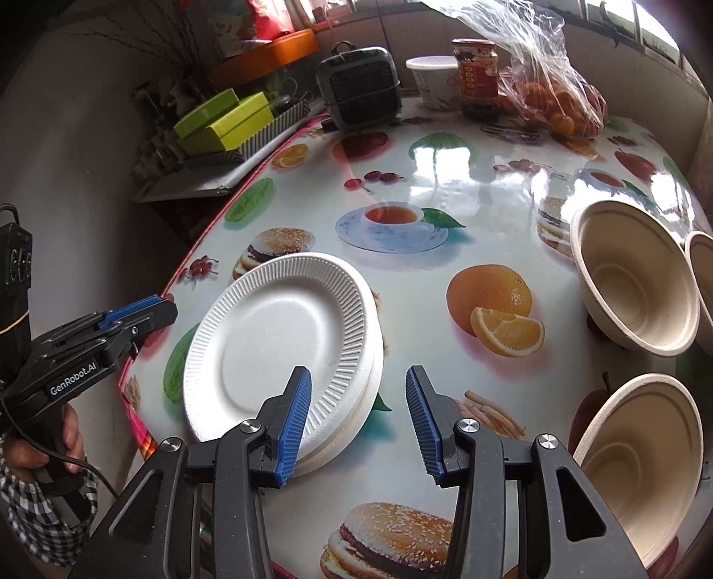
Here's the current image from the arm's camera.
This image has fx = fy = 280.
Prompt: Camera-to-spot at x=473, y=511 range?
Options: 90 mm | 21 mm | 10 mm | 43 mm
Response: 43 mm

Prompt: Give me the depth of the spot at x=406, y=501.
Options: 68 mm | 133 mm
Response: 133 mm

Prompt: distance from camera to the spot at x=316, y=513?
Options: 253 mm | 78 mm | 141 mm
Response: 141 mm

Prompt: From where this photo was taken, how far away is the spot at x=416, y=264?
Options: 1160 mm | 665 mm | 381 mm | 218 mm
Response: 218 mm

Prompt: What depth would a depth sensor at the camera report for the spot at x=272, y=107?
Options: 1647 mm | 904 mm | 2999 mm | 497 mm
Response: 497 mm

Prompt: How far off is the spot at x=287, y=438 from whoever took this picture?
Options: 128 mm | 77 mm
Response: 77 mm

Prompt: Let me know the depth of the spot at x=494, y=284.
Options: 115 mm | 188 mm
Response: 188 mm

